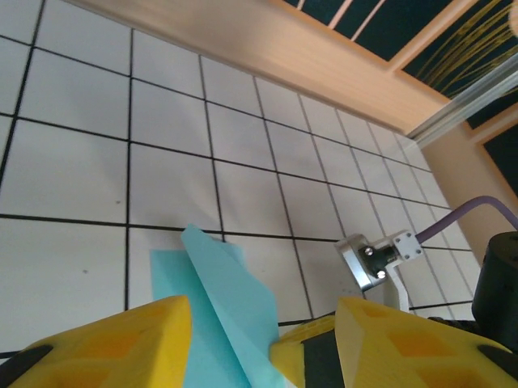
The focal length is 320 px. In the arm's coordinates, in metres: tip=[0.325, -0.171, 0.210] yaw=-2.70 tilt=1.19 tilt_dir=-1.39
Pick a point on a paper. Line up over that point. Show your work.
Paper: at (218, 298)
Going straight down, the gripper lands at: (107, 385)
Offset right in the image ≈ 0.066 m
Offset up in the image ≈ 0.068 m
Image right, in the arm's axes = (cos(yaw), sin(yaw)) = (cos(-2.70), sin(-2.70)) = (-0.904, -0.427)
Image up, in the arm's axes = (-sin(yaw), cos(yaw)) = (0.427, -0.904)
Move = offset right * image right + offset up * image up = 0.066 * (-0.904, -0.427) + 0.068 * (0.427, -0.904) = (-0.031, -0.090) m
New position = tip + move = (0.325, -0.171) + (-0.031, -0.090) = (0.294, -0.261) m
Distance to move = sqrt((-0.031)^2 + (-0.090)^2) = 0.095 m
Lined up before moving (within 0.02 m)? 0.095 >= 0.02, so no
